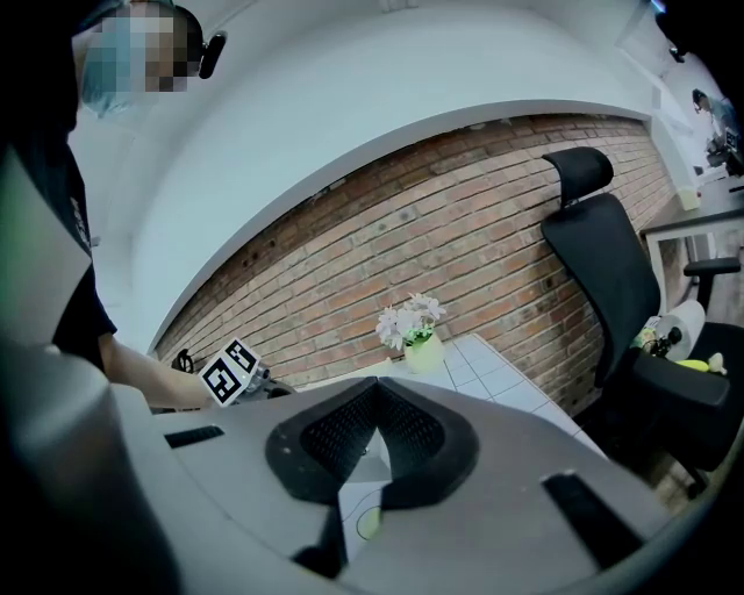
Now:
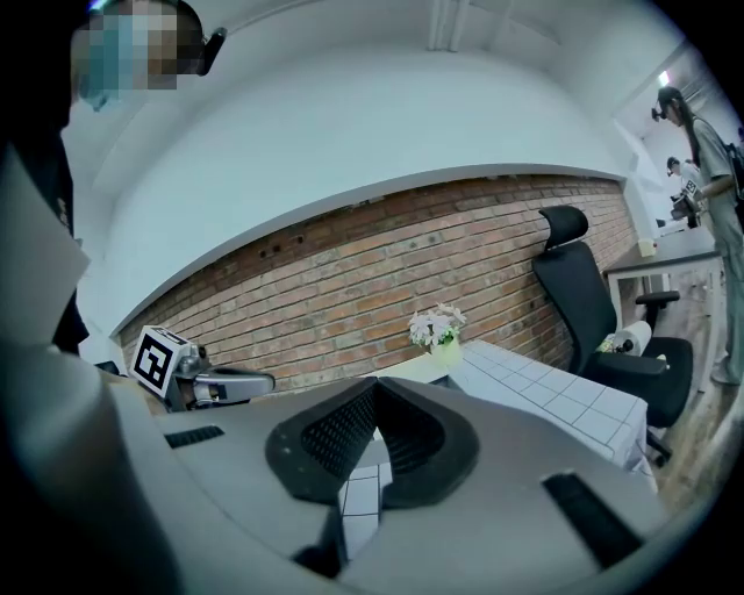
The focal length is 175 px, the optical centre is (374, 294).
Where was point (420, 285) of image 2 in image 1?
[394, 273]
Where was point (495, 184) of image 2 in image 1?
[483, 134]
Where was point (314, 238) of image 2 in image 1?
[283, 240]
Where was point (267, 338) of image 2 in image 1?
[260, 342]
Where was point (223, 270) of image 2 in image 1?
[219, 283]
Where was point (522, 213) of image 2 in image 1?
[524, 164]
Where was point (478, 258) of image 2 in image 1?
[467, 230]
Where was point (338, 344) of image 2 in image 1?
[318, 344]
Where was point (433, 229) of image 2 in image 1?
[404, 203]
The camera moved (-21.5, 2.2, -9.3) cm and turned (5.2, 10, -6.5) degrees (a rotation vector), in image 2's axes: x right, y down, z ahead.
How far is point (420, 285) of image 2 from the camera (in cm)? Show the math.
Same point in image 1: (394, 273)
Lens distortion: small
With the camera's turn undone = (394, 273) rotated by (-5.2, -10, 6.5) degrees = (365, 290)
Disparity in x = 365 - 420 = -55 px
Pixels from centre = 365 - 374 = -9 px
Depth = (focal length * move right - pixels from centre * move ahead) / disparity = (175 * (-21.5) - (-9) * (-9.3)) / (-55) = (-3762.5 - 83.7) / (-55) = -3846.2 / (-55) = 69.9 cm
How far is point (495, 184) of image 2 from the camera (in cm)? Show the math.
Same point in image 1: (483, 134)
Lens distortion: too large to triangulate
Depth ≈ 69.8 cm
